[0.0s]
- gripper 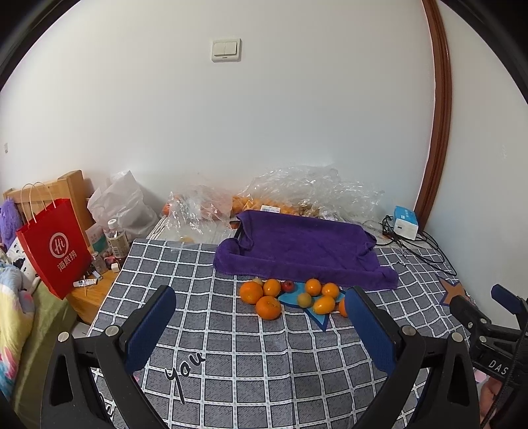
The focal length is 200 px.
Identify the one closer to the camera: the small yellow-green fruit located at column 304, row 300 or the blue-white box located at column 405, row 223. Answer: the small yellow-green fruit
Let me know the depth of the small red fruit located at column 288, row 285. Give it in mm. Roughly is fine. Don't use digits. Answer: three hundred fifty-nine millimetres
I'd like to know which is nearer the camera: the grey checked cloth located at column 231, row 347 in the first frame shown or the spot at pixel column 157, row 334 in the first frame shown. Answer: the spot at pixel column 157, row 334 in the first frame shown
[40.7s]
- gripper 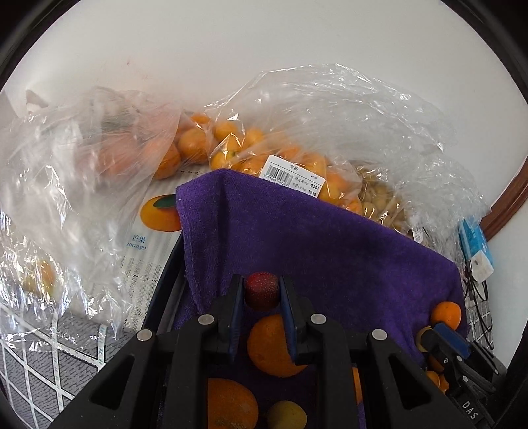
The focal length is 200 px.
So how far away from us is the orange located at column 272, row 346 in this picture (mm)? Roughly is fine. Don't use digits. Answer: ninety-three millimetres
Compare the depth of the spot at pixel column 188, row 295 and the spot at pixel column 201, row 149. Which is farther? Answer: the spot at pixel column 201, row 149
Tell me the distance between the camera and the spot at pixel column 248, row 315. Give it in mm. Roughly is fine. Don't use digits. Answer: one hundred twenty millimetres
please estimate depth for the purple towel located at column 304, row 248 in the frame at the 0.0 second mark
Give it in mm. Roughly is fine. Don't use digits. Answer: four hundred seventy-five millimetres
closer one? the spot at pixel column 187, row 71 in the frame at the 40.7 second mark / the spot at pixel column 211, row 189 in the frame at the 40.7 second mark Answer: the spot at pixel column 211, row 189 in the frame at the 40.7 second mark
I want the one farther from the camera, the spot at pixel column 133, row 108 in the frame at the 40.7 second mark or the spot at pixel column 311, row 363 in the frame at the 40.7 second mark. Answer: the spot at pixel column 133, row 108 in the frame at the 40.7 second mark
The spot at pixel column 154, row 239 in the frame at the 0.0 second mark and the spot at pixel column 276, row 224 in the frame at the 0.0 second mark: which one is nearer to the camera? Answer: the spot at pixel column 154, row 239 in the frame at the 0.0 second mark
